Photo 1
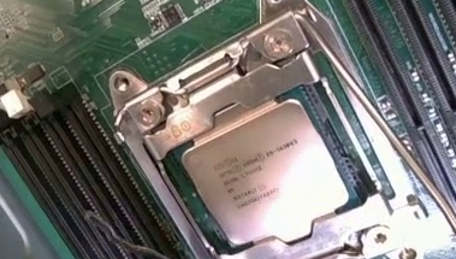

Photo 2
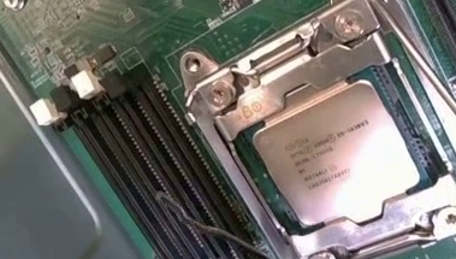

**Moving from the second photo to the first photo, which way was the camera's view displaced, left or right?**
right

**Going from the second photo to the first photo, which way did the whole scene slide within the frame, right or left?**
left

